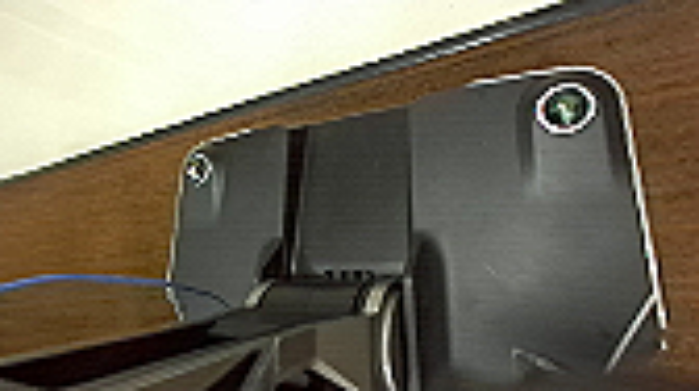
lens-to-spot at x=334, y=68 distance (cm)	81
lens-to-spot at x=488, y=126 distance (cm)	44
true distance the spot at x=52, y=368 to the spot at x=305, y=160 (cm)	43
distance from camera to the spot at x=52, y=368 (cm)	19
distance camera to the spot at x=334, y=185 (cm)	56
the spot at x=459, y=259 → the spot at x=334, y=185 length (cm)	22
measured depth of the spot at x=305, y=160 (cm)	59
